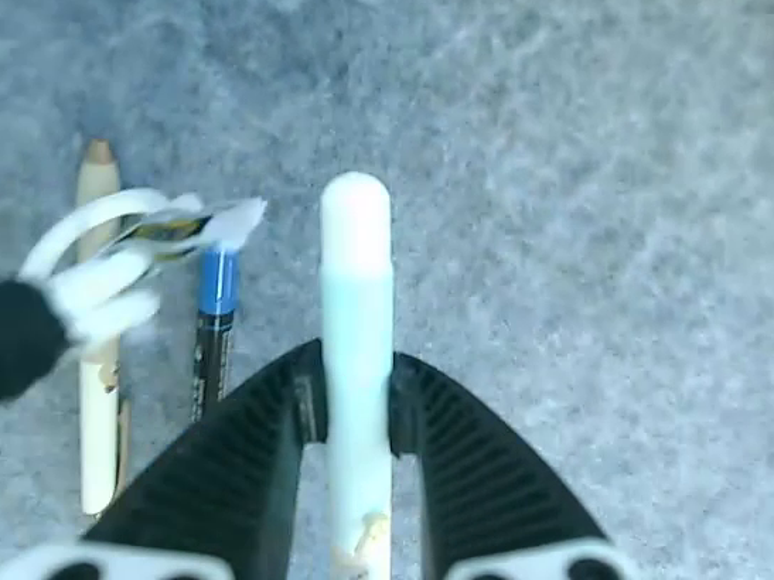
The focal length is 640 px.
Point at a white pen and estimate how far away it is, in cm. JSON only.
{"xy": [354, 282], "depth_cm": 11.6}
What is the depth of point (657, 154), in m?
0.170
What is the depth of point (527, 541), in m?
0.080
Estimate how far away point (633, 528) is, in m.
0.234
